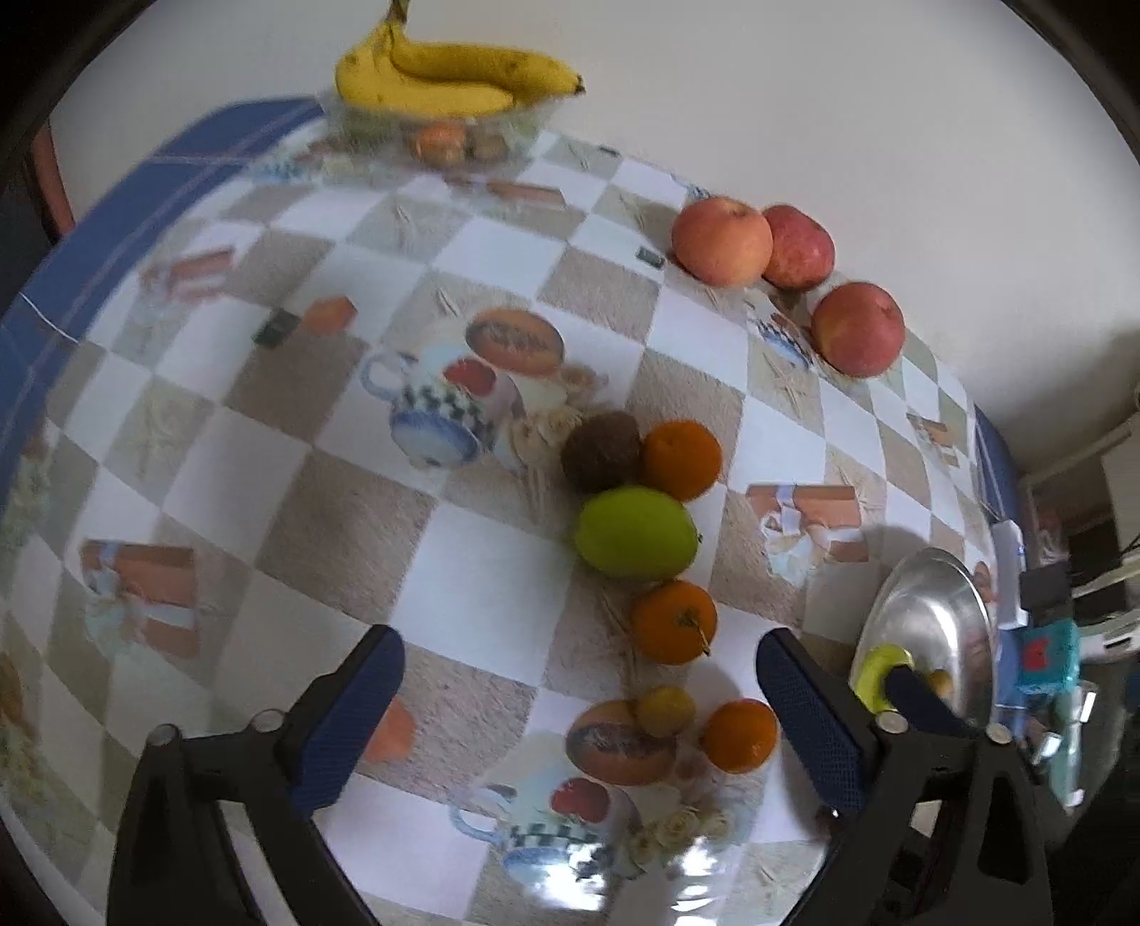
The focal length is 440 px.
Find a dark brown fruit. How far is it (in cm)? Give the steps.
Pixel: (603, 448)
Endpoints: (562, 465), (640, 441)
Size in the image = √((640 − 562)² + (465 − 441)²) = 82 px
Physical size ≈ 3.5 cm
Depth = focal length × physical size ÷ size in the image = 440 × 3.5 ÷ 82 = 18.8 cm
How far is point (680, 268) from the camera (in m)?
0.276
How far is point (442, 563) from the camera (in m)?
0.173
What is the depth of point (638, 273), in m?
0.254
